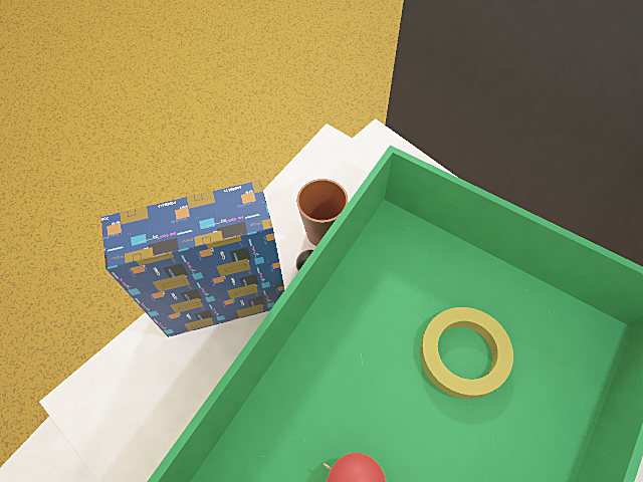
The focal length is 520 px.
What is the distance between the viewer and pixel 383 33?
2109mm

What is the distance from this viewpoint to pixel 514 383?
2.168ft

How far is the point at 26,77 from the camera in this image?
2.014 m

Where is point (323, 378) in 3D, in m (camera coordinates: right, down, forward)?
(0.002, 0.177, 0.666)

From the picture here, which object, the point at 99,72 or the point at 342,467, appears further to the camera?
the point at 99,72

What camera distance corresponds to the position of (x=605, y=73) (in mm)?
757

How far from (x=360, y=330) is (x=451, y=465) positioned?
0.196 metres

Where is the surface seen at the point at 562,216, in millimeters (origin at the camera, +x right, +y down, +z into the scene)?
(481, -49, 1031)

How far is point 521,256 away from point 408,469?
0.318m

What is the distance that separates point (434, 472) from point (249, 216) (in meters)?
0.375

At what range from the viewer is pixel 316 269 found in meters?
0.643

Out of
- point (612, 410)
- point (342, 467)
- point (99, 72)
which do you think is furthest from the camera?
point (99, 72)

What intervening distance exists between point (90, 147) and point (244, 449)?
1.545m

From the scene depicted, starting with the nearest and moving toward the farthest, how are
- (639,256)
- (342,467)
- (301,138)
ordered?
(342,467)
(639,256)
(301,138)

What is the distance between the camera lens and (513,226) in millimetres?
668

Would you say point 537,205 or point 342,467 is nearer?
point 342,467

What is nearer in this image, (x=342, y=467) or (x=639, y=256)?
(x=342, y=467)

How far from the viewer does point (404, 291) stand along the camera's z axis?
721mm

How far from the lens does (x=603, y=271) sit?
63.8 centimetres

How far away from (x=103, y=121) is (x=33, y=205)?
401mm

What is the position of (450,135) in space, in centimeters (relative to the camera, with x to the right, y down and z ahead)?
(26.4, -21.7, 105.7)

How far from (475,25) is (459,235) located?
35.1 centimetres

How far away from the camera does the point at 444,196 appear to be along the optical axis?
70.0 centimetres
